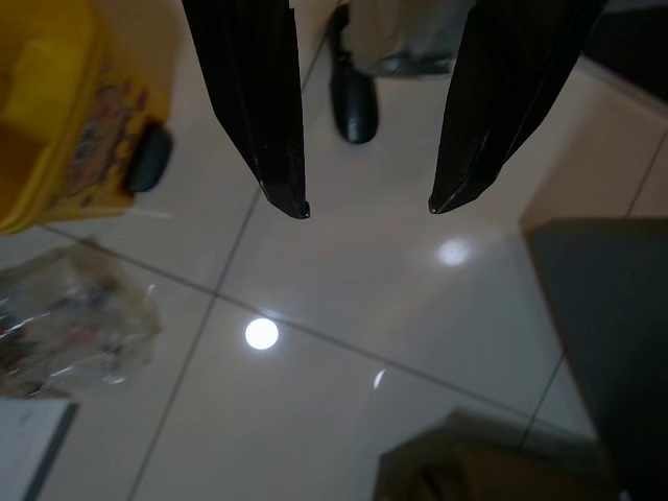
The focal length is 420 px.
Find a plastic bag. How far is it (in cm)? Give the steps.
Pixel: (73, 314)
Opposite edges: (81, 245), (81, 389)
Apparent span = 389 - 245 = 144 px
Actual span ≈ 20.9 cm
Distance = focal length * actual span / apparent span = 420 * 20.9 / 144 = 61.0 cm
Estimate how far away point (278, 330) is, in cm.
65.9
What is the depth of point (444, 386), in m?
0.722
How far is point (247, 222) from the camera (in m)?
0.633
